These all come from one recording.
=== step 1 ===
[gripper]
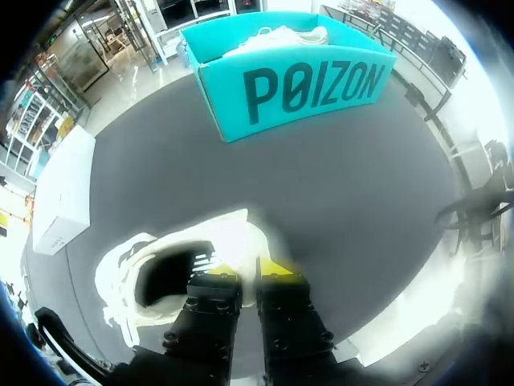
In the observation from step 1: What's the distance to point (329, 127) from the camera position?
28.4cm.
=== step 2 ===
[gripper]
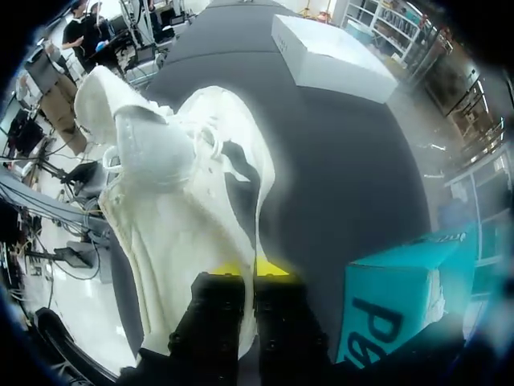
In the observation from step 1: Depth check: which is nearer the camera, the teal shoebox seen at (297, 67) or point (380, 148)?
The teal shoebox seen at (297, 67).
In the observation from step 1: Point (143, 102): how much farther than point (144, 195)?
9.0cm.
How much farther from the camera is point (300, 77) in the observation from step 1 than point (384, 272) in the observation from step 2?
6.1cm.
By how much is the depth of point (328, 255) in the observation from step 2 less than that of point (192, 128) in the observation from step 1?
8.2cm.
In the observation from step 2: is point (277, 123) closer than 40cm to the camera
Yep.
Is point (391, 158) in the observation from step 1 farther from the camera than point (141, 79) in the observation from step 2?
Nope.
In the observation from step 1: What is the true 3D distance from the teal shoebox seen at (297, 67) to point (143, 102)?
42.7cm.
